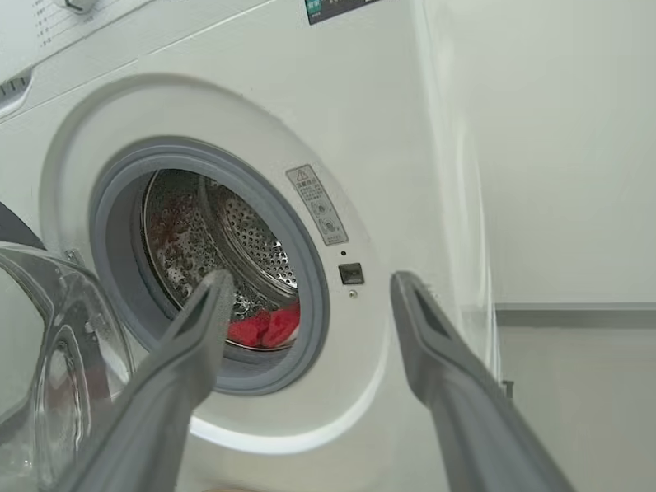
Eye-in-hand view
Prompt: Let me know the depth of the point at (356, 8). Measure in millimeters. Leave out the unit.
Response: 278

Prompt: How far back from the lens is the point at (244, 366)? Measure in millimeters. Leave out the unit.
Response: 486

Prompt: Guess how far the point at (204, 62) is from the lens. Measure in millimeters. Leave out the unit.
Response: 327

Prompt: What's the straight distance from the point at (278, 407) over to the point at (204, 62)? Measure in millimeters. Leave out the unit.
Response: 363

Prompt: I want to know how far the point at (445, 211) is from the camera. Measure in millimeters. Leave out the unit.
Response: 304

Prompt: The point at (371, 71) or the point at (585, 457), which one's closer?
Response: point at (371, 71)

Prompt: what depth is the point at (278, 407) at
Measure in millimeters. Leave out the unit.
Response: 456

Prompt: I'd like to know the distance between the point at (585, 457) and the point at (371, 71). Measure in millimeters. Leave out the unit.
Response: 662

